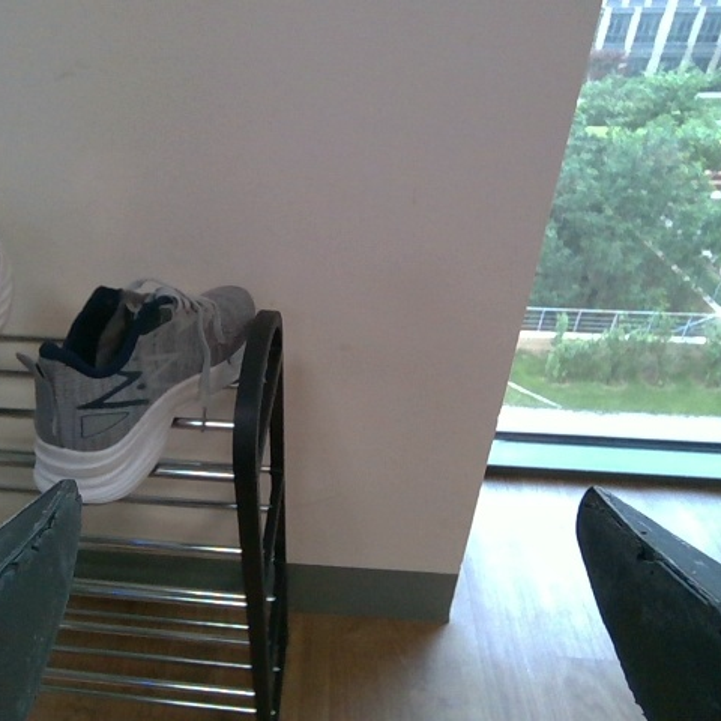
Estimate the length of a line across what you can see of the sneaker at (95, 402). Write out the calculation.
Real span ≈ 17.1 cm
Opposite edges: (34, 471), (193, 296)
Span in pixels = √((193 - 34)² + (471 - 296)²) = 236 px
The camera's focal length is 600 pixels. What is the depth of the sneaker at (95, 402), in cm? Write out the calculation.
Distance from the camera = focal length · real span / span in pixels = 600 · 17.1 / 236 = 43.5 cm
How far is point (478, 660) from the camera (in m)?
0.866
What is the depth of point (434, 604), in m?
0.872
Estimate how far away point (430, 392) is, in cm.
63.4
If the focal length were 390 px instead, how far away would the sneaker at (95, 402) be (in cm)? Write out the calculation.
Distance from the camera = focal length · real span / span in pixels = 390 · 17.1 / 236 = 28.3 cm
